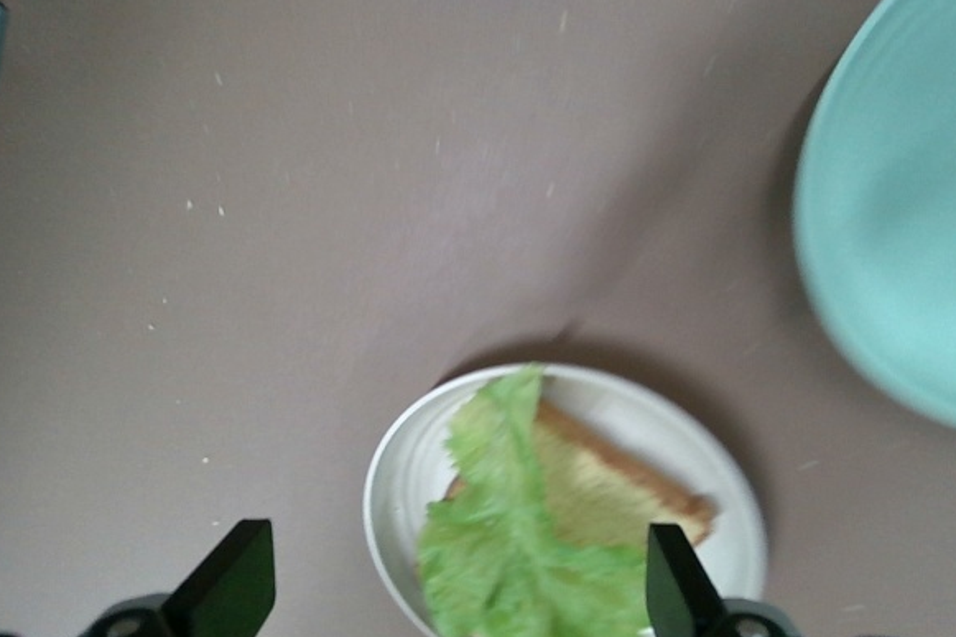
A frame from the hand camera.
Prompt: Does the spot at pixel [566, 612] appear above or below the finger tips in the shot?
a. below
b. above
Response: a. below

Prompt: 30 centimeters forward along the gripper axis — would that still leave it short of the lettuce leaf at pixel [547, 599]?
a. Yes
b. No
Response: b. No

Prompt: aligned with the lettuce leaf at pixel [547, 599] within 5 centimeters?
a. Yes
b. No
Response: b. No

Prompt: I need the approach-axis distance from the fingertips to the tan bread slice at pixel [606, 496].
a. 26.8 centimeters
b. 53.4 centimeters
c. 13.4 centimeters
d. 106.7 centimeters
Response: c. 13.4 centimeters

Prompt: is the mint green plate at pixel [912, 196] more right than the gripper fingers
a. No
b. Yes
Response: b. Yes

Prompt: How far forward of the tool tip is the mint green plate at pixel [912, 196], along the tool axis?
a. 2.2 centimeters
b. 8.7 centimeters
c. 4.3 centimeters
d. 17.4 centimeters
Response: b. 8.7 centimeters

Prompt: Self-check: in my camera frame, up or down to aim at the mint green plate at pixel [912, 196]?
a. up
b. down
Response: a. up

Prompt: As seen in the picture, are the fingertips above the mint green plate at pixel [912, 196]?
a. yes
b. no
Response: b. no

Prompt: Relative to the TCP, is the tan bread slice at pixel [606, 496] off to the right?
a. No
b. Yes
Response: b. Yes

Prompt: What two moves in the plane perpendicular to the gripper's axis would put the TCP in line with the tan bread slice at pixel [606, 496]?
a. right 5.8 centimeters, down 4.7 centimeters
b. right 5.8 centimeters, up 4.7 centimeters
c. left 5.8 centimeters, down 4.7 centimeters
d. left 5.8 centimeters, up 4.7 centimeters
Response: a. right 5.8 centimeters, down 4.7 centimeters

